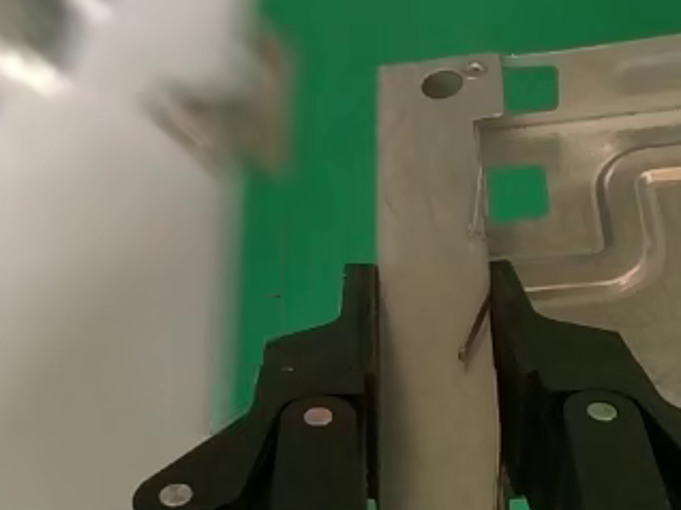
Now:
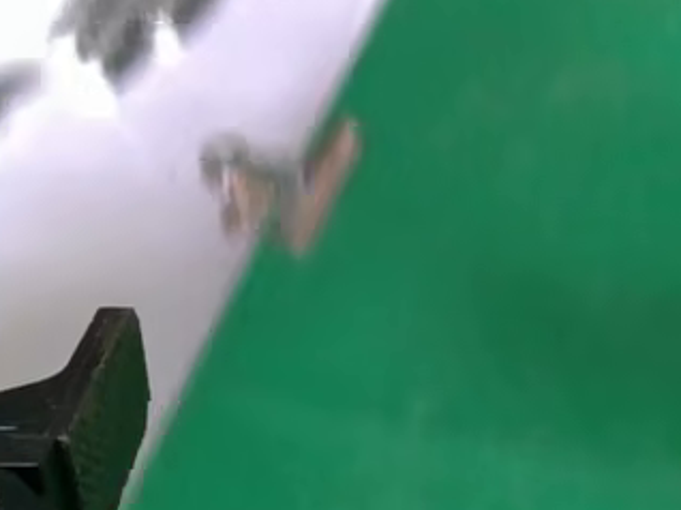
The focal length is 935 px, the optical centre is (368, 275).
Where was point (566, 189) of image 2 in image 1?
[501, 2]
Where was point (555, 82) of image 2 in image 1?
out of view
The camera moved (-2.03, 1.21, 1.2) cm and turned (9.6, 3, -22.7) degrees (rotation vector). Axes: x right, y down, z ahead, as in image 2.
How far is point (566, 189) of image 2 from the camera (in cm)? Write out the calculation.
Match in image 1: (501, 2)
Lens distortion: small
With the camera's turn undone = (501, 2) rotated by (-9.6, -3, 22.7) degrees = (511, 223)
Disparity in x = 511 - 566 = -55 px
Pixels from centre = 511 - 368 = 143 px
Depth = (focal length · move right - pixels from centre · move ahead) / disparity = (935 · (-2.03) - 143 · 1.2) / (-55) = (-1898.05 - 171.6) / (-55) = -2069.65 / (-55) = 37.6 cm
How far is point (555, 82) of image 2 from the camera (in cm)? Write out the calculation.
Match in image 1: out of view, so can't triangulate
Depth ≈ 41.2 cm
